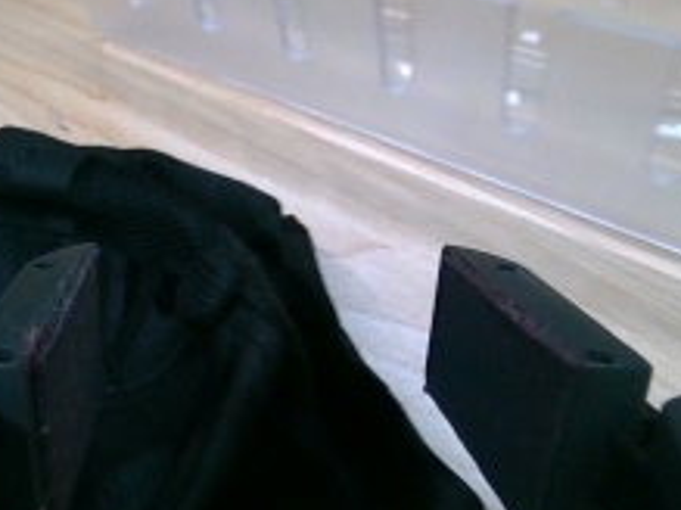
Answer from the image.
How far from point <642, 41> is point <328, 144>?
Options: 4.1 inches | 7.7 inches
4.1 inches
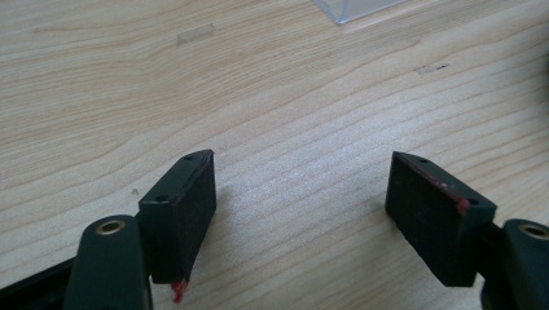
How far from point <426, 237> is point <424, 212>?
0.3 inches.
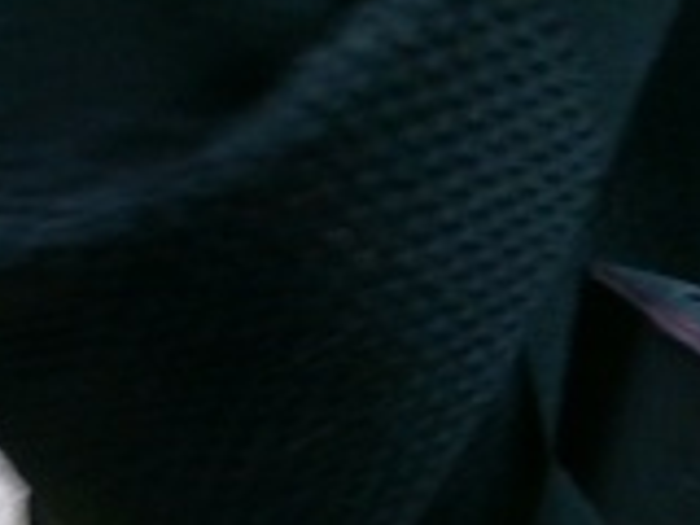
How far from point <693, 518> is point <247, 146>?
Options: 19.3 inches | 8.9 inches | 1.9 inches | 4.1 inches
1.9 inches
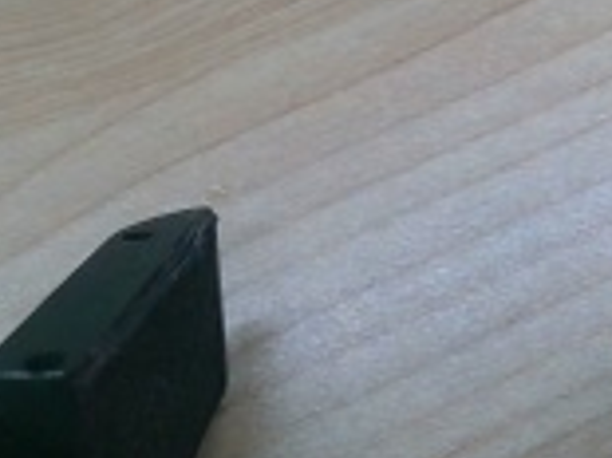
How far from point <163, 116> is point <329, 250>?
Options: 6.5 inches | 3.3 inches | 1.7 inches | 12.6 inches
1.7 inches
